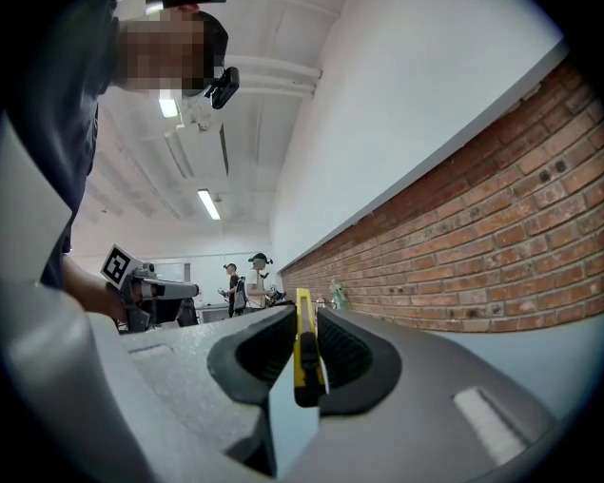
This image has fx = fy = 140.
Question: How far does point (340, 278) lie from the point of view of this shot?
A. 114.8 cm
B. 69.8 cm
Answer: A

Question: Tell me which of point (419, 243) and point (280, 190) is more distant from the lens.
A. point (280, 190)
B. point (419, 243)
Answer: A

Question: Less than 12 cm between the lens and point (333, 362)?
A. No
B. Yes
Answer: B

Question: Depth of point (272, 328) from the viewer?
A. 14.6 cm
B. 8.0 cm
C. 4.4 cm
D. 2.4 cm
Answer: B

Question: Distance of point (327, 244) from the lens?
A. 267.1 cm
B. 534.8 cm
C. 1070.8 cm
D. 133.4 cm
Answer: D

